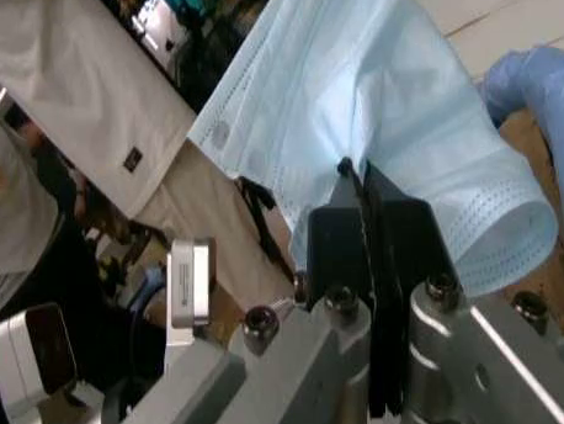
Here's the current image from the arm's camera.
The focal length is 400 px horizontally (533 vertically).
Depth reading at the point at <24, 48>? (in cm) Answer: Close to 99.6cm.
For this image, is the camera closer to the point at <120, 187> or not, when compared with the point at <448, 8>? Answer: No
If I'm looking through this camera, how far away is the point at <477, 25>? (in cm) Answer: Around 37.8cm.
Can you estimate how far the point at <24, 48> is from the point at <477, 25>? (in cm) Answer: 103.3cm or so.
What's the distance from my viewpoint to the point at <118, 183>? (in cm) Answer: Depth: 111.4cm.
Find the distance between the point at <147, 149> and the camera. (in cm) Answer: It's 109.0cm away.
From the camera, how far is the point at <115, 100>? (in cm) Answer: 106.0cm or so.
